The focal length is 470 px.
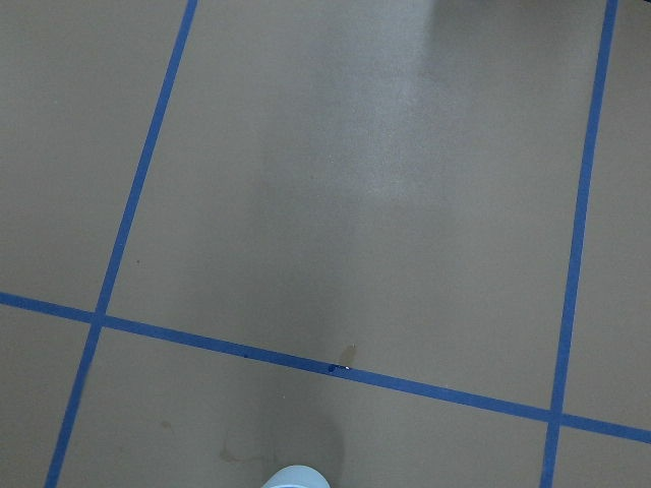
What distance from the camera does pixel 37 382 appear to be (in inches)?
15.93

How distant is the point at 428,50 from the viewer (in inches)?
17.61

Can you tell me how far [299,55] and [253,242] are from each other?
0.186 metres

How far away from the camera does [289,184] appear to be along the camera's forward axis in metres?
0.429

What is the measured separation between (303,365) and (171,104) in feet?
0.892

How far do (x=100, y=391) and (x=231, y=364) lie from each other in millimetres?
115

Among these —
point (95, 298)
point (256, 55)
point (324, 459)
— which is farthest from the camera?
point (256, 55)

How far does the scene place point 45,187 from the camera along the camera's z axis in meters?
0.434

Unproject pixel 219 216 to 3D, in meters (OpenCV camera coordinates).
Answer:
(-0.097, -0.024, 0.426)

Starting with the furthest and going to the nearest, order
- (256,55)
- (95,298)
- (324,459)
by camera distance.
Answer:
1. (256,55)
2. (95,298)
3. (324,459)

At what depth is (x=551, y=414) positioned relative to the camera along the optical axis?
1.286 feet

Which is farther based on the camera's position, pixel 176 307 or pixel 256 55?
pixel 256 55

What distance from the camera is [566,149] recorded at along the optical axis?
429mm

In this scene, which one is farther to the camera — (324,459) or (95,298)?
(95,298)

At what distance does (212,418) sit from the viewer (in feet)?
1.302

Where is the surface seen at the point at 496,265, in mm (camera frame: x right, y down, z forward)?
(151, 21, 413)

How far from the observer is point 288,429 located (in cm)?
39.4

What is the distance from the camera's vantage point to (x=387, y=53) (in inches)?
17.64

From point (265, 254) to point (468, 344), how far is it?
0.631 feet

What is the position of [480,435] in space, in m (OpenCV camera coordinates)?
(0.129, 0.161, 0.390)

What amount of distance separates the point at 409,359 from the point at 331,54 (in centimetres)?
29.2

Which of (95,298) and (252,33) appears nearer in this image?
(95,298)

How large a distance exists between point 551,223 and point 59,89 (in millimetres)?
476
